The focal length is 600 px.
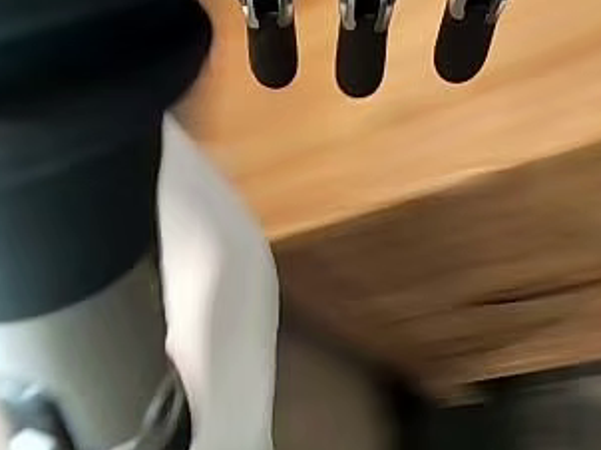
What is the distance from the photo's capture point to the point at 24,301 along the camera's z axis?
0.252 feet

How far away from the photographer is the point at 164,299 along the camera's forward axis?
9.8 cm

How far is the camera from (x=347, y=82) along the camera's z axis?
6.92 inches

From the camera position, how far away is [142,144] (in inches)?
2.58

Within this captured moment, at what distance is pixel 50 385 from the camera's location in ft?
0.302

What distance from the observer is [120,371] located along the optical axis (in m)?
0.096

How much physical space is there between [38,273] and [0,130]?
0.023 metres

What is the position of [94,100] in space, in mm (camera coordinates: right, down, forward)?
(-20, -12, 58)

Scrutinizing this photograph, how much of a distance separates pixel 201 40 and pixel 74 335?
0.149ft

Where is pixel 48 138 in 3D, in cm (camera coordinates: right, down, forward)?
(-2.4, -0.8, 5.7)

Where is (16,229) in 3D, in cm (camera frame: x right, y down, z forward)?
(-3.1, 0.0, 6.6)

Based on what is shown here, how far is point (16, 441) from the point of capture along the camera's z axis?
0.104 meters

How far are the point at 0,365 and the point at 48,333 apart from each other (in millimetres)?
11

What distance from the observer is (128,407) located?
104mm

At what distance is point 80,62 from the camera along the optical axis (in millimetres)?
56
